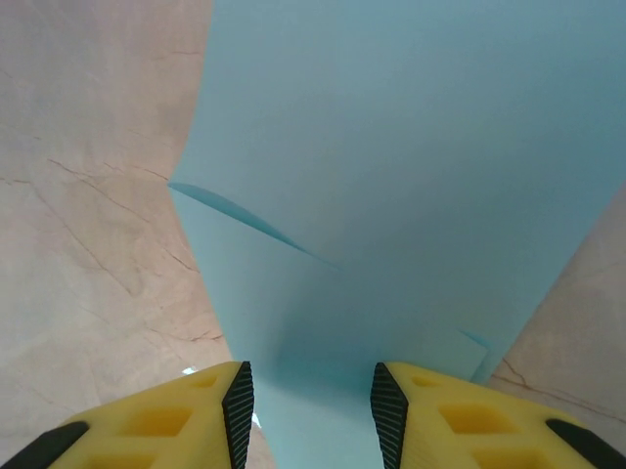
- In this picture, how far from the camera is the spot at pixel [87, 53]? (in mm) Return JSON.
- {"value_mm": 116}
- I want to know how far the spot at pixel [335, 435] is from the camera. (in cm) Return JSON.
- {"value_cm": 10.2}
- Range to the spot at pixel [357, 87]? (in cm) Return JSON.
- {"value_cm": 8.3}
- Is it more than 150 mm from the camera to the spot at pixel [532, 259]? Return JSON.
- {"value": false}
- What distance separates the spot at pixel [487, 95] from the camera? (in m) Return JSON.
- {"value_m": 0.073}
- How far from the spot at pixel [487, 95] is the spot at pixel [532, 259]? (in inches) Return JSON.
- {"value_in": 1.3}
